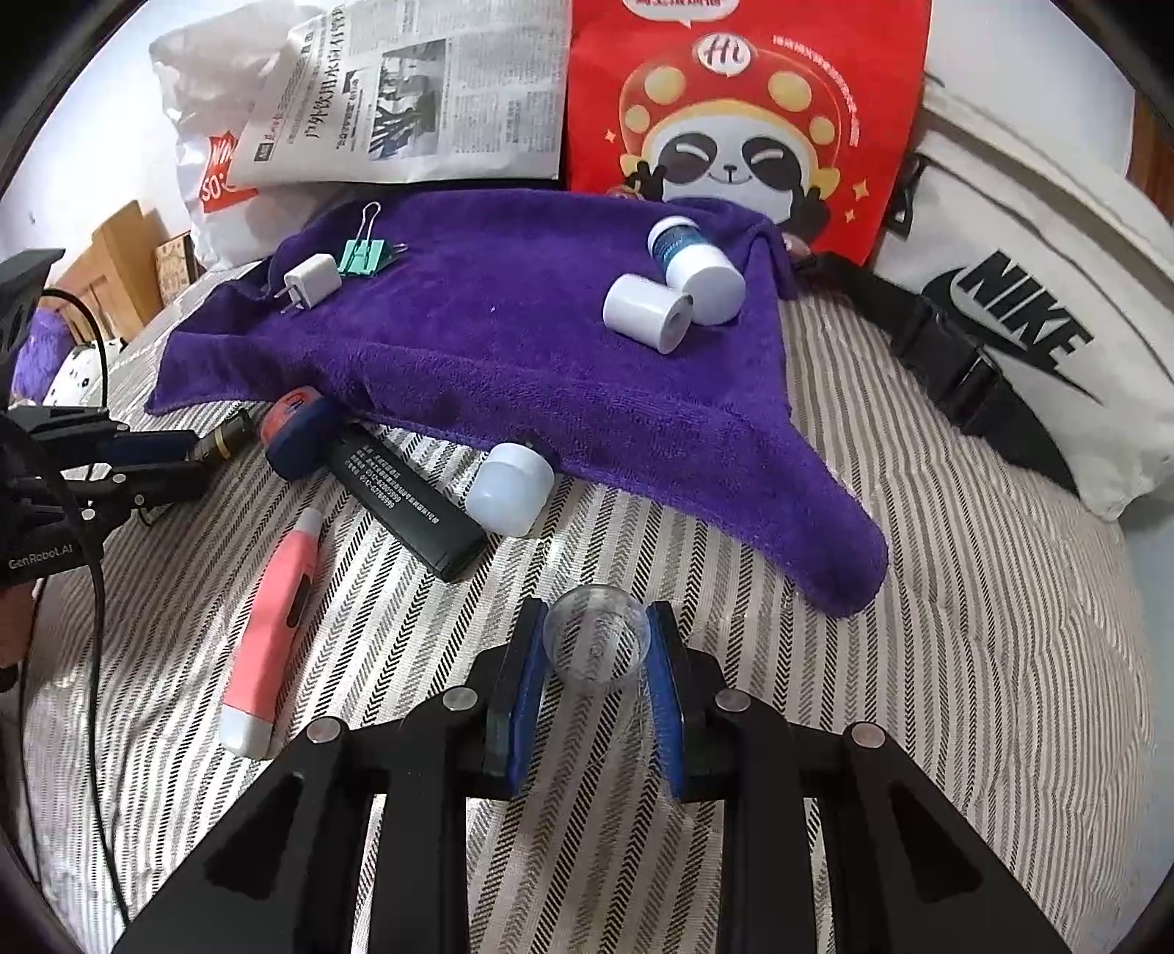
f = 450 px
> Would nudging the white cap at 511,488 rightward in the camera's view give it more room from the pink tube?
yes
> Seen through the back of a slide of this image, which side holds the pink tube, left or right?
right
